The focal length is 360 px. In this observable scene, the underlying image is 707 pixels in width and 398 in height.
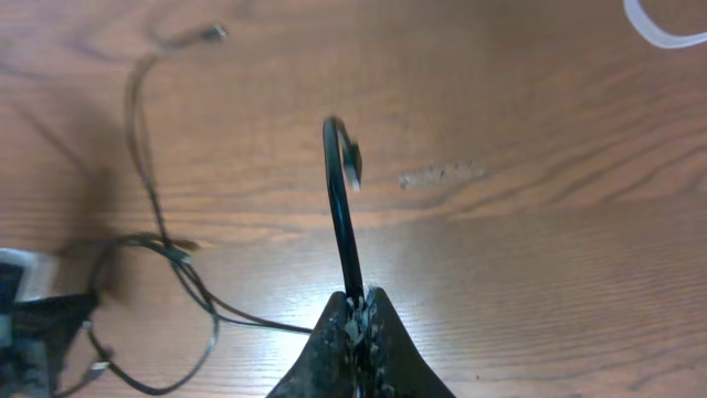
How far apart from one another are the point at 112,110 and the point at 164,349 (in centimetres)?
27.9

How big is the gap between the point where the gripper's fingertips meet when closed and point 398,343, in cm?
3.1

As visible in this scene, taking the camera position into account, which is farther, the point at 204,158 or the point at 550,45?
the point at 204,158

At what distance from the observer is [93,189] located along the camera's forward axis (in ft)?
1.346

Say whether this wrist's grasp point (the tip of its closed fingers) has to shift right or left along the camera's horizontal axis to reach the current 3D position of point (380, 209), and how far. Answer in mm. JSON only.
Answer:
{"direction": "right", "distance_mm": 31}

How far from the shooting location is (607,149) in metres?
0.334

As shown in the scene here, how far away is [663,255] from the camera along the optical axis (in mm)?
330

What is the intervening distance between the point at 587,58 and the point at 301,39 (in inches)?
10.96

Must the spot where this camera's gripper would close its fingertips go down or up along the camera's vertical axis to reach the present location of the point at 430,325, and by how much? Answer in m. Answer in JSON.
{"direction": "down", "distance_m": 0.094}

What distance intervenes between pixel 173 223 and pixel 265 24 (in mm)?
238

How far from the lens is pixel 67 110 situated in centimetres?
41.2

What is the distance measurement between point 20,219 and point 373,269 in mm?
425

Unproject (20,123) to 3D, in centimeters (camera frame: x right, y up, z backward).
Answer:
(-39.1, 8.8, -42.1)

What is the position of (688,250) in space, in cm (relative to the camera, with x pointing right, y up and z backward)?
(31.1, -4.9, -32.6)

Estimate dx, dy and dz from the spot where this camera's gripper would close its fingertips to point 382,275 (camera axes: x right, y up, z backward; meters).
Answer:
(0.033, -0.045, -0.271)

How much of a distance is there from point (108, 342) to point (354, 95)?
15.62 inches

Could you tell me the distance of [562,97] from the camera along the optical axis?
33.8 centimetres

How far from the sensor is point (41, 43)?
16.28 inches

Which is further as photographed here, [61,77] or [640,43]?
[61,77]

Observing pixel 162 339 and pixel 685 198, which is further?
pixel 162 339

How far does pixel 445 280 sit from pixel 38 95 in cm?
50.7

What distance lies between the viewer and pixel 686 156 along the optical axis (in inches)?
12.78

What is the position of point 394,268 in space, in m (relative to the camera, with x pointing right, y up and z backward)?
(0.045, -0.072, -0.364)

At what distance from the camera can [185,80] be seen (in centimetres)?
39.0

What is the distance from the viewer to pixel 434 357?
36.1cm
